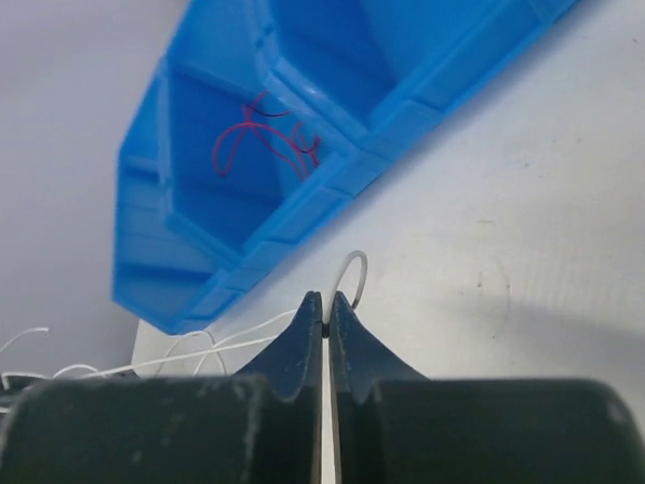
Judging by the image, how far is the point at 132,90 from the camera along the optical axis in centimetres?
73.4

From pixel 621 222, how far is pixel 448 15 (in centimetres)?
18.1

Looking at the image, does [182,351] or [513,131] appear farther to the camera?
[182,351]

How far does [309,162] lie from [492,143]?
17.8 cm

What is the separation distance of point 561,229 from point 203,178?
0.270 metres

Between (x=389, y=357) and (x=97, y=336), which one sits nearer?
(x=389, y=357)

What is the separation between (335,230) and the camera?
345mm

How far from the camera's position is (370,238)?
0.312 m

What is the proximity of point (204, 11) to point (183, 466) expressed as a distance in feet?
1.431

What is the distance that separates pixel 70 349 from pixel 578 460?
2.714ft

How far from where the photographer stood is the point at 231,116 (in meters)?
0.426

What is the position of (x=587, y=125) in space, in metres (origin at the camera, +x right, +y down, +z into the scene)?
(0.132, -0.058, 0.207)

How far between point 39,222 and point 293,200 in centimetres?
56.3

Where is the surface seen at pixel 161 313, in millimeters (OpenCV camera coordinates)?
(-165, 74, 432)

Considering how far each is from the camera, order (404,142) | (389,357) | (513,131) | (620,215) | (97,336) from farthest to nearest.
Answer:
(97,336)
(404,142)
(513,131)
(620,215)
(389,357)

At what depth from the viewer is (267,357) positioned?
3.53 inches

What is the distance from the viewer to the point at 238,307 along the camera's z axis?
1.462 feet

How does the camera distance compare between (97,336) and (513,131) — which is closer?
(513,131)

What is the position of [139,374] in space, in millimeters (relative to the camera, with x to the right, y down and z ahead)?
(-282, 205, 650)

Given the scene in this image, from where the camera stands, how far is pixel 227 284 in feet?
1.217

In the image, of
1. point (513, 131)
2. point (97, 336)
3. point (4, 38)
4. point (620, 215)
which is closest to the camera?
point (620, 215)

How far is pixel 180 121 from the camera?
37.8cm

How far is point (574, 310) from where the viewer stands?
19.6 centimetres
